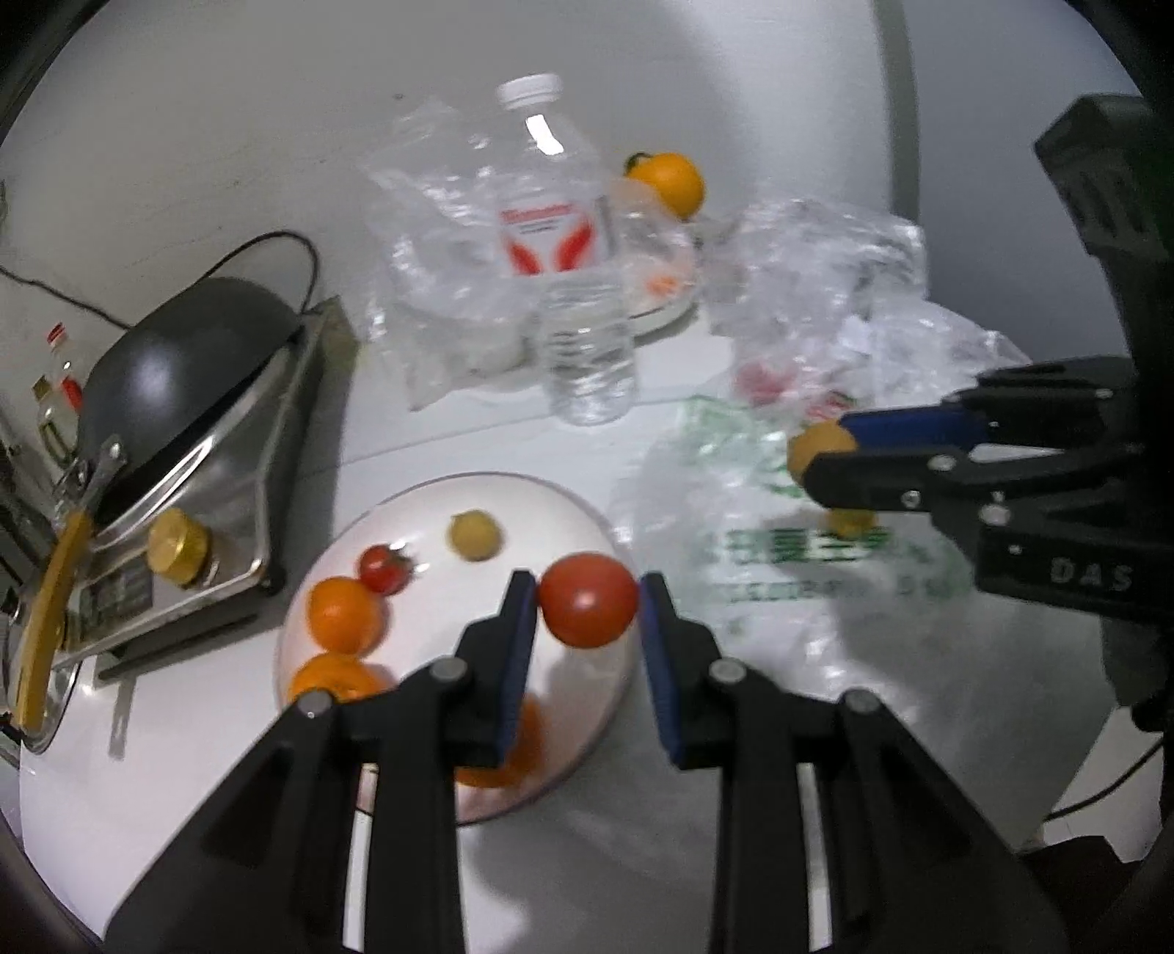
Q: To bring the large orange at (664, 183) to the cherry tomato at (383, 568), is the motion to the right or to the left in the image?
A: Left
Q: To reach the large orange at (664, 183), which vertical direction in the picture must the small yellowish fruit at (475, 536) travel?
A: Up
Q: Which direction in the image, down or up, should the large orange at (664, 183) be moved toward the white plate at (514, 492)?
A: Down
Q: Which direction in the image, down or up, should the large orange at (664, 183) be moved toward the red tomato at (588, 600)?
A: Down
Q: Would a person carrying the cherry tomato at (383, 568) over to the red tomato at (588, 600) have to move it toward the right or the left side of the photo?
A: Right
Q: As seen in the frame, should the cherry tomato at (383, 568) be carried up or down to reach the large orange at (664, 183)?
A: Up
